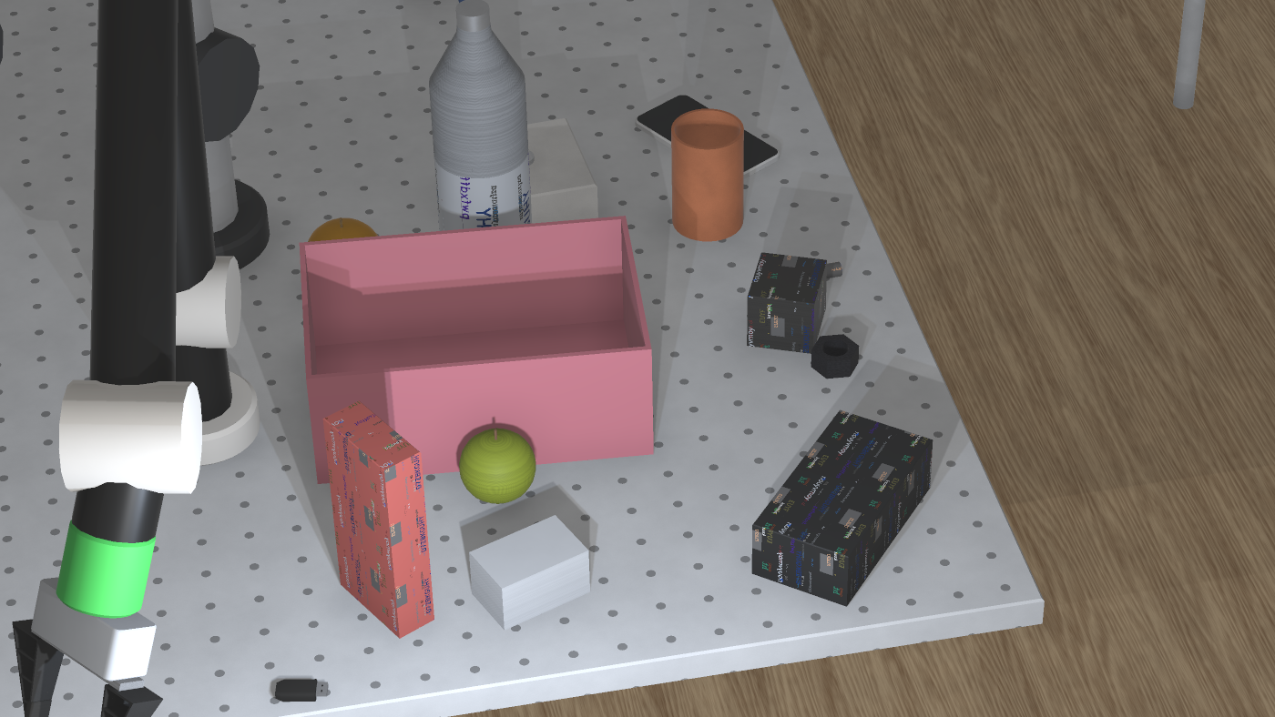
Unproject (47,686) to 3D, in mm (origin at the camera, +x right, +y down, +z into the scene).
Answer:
(-440, 245, 2264)

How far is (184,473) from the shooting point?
2154mm

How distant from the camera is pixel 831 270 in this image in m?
2.901

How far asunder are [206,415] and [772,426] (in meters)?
0.508

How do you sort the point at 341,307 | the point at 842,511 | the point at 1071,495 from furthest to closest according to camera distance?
the point at 1071,495, the point at 341,307, the point at 842,511

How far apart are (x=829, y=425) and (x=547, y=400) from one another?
247 millimetres

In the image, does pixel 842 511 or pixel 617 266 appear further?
pixel 617 266

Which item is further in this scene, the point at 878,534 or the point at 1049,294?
the point at 1049,294

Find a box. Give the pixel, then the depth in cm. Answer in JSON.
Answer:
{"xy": [380, 518], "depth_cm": 245.9}

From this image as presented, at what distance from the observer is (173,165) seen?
229.2cm

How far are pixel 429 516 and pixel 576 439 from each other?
0.489 ft

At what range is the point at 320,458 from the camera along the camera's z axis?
266.9 centimetres

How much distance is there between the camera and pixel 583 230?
9.157ft

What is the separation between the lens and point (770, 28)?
3260mm

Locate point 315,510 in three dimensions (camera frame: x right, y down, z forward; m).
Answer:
(-0.282, 0.134, 2.659)

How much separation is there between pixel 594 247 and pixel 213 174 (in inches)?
14.98

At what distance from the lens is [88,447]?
2.142 m

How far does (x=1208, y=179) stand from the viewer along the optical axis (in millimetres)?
4068
